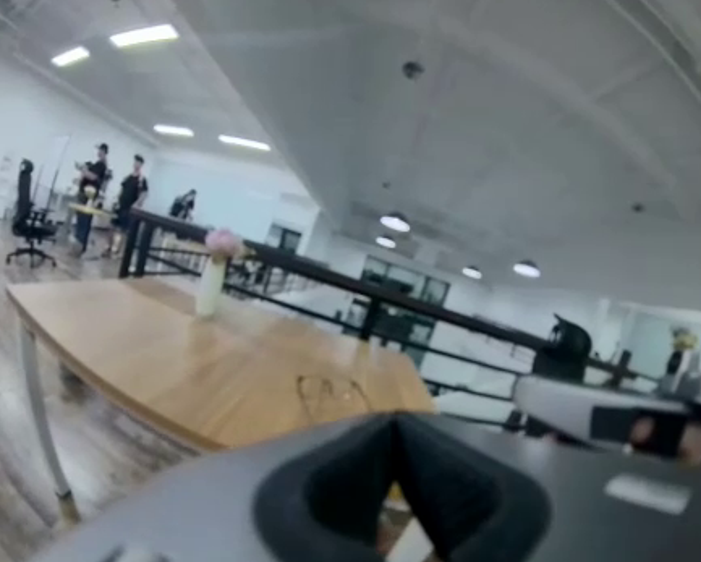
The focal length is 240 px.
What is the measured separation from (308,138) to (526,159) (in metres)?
3.000

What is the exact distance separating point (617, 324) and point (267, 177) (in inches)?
311.14

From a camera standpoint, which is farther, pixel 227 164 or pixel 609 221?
pixel 227 164

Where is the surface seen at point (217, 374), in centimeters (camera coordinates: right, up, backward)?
(-28.1, -19.1, -47.1)

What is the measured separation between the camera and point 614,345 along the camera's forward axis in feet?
10.108

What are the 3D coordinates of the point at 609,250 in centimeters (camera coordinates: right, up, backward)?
(505.8, 68.7, -321.3)

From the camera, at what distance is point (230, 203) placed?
469.0cm

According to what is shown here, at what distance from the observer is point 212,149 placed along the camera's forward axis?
15.521 ft

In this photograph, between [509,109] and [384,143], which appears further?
[384,143]

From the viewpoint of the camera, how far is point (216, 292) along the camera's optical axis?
0.782 meters

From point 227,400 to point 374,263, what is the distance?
6631mm

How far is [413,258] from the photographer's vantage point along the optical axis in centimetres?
674.4

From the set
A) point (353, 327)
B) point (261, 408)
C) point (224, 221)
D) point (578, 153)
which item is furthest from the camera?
point (224, 221)

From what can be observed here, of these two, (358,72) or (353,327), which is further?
(358,72)

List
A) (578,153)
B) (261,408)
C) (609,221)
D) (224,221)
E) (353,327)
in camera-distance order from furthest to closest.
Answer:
(224,221) → (609,221) → (578,153) → (353,327) → (261,408)

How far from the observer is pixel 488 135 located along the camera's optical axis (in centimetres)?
267.4

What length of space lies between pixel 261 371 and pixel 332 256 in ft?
21.358

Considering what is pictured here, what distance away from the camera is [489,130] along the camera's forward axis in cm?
258.6

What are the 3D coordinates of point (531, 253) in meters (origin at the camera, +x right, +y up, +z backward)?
(4.182, 0.690, -4.717)

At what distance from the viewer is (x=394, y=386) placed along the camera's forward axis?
2.215 feet

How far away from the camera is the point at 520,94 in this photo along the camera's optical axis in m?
1.907

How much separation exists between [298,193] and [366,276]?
297.3 cm

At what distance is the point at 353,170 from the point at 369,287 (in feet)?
13.839
